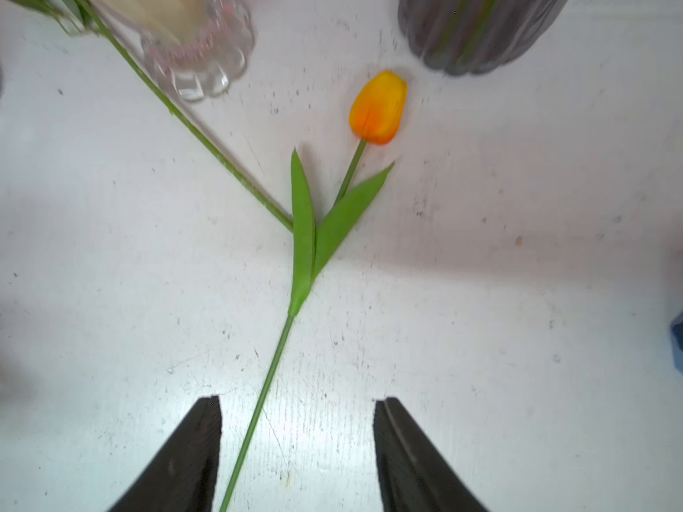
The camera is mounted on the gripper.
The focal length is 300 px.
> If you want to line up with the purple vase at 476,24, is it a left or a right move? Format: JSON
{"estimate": "right"}
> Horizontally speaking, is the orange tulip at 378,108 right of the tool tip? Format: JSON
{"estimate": true}
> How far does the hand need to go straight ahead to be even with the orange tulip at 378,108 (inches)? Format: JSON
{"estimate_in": 6}
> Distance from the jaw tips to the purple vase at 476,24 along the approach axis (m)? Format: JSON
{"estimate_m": 0.15}
